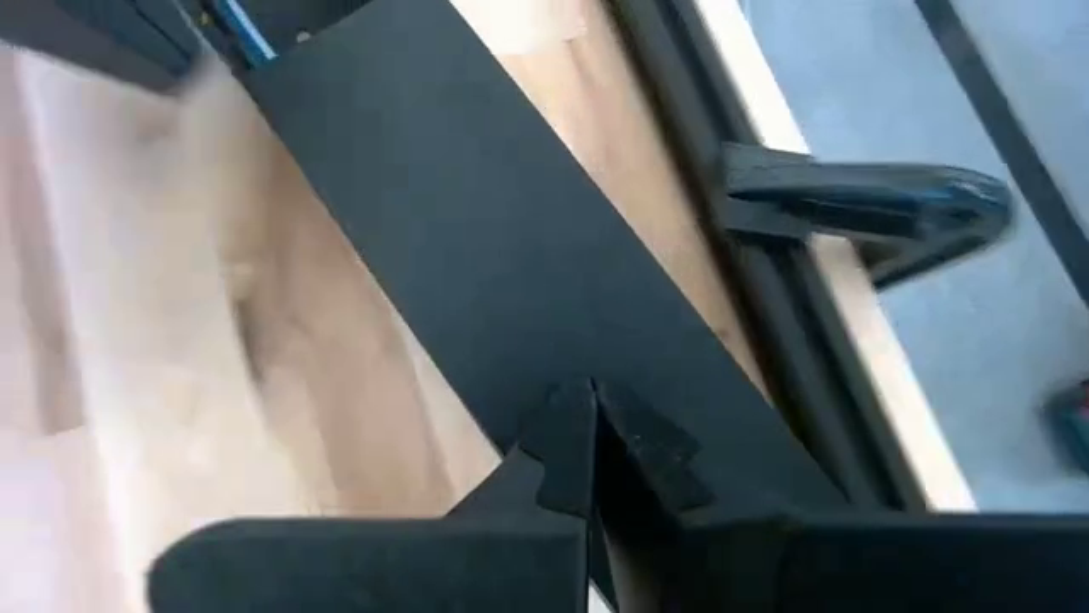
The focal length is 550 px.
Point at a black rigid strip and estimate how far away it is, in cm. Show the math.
Location: (810, 363)
Edge pixels: (727, 272), (796, 240)
Span in pixels = sqrt((796 - 727)**2 + (272 - 240)**2) = 76 px
True span ~ 1.9 cm
Distance = focal length * true span / span in pixels = 550 * 1.9 / 76 = 13.8 cm
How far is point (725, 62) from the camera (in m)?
0.16
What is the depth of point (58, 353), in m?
0.15
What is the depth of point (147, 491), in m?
0.14
